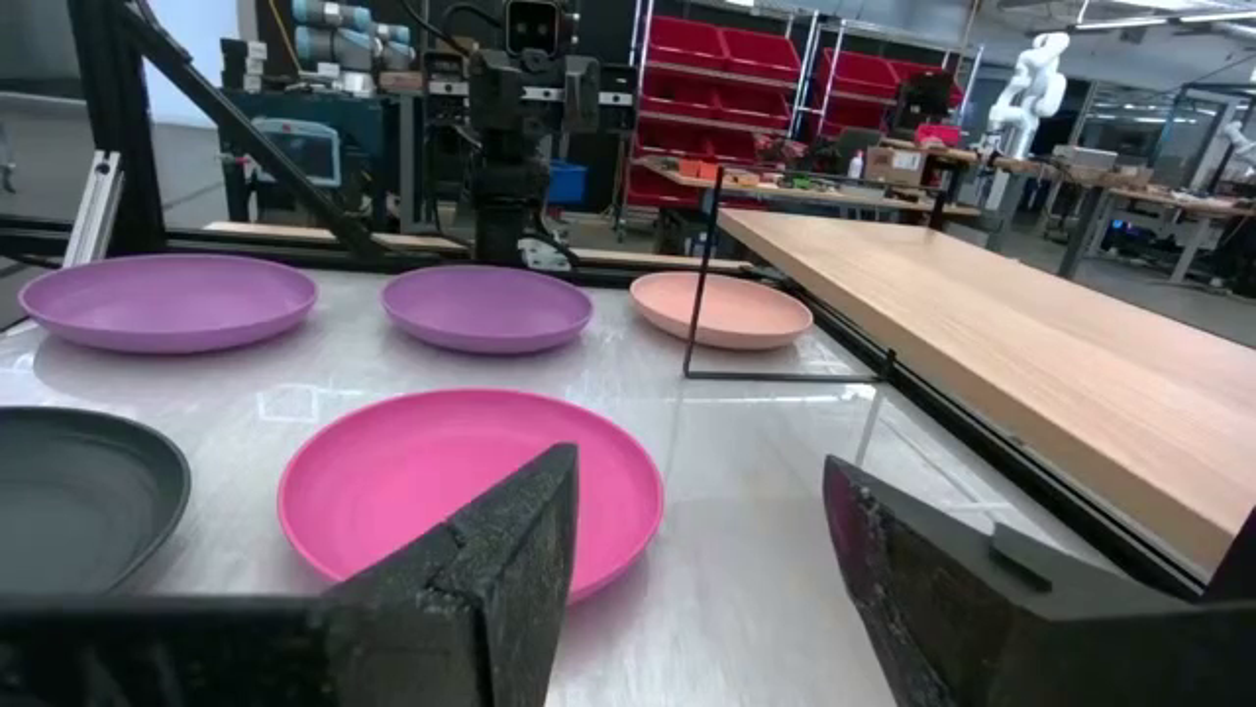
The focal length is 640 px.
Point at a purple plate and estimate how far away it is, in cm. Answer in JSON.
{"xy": [468, 307], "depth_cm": 60.1}
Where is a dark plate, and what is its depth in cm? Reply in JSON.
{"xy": [93, 470], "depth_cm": 31.4}
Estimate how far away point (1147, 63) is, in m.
4.79
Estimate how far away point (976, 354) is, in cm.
25.1
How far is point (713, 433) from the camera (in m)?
0.46
